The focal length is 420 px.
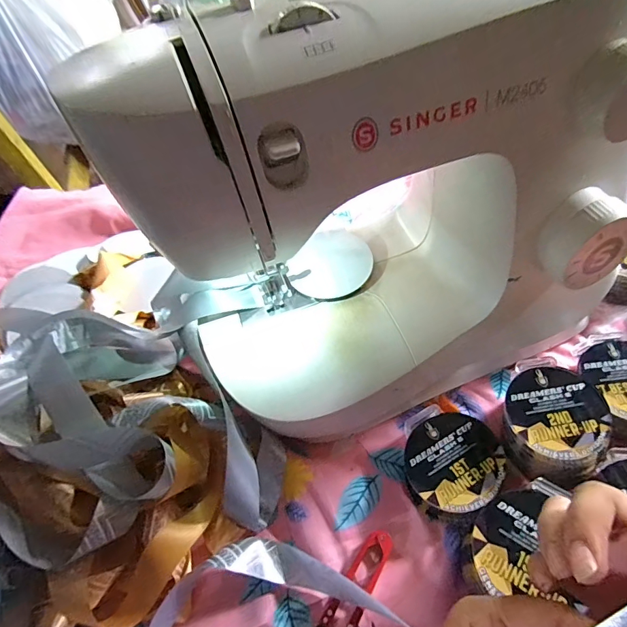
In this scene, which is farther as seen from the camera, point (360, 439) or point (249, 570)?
point (360, 439)

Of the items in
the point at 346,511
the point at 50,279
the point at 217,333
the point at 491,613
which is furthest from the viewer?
the point at 50,279

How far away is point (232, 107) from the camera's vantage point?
191 millimetres

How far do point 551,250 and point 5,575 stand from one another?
1.396ft

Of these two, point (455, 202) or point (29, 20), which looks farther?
point (29, 20)

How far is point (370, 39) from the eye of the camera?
0.643 ft

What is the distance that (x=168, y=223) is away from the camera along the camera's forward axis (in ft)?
0.824

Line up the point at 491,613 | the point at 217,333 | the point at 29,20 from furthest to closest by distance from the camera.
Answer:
the point at 29,20
the point at 217,333
the point at 491,613

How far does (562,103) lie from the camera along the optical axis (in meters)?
0.229

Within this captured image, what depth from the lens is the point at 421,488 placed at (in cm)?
29.3

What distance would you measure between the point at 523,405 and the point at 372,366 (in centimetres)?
12.0

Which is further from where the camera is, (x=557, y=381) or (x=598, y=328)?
(x=598, y=328)

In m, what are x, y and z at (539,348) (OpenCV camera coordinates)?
(0.216, 0.034, 0.371)

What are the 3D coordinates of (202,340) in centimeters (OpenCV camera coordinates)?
(-8.3, 2.2, 33.8)

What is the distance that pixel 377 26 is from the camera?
0.649 ft

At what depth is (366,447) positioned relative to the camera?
0.344 meters

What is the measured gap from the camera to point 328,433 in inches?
13.52

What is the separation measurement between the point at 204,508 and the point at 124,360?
148 millimetres

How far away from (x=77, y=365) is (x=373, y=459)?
0.813 feet

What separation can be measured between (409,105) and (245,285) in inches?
8.07

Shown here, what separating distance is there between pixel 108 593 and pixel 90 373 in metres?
0.160

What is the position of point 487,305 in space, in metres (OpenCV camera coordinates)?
(0.135, -0.006, 0.306)

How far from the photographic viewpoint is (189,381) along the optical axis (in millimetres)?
371
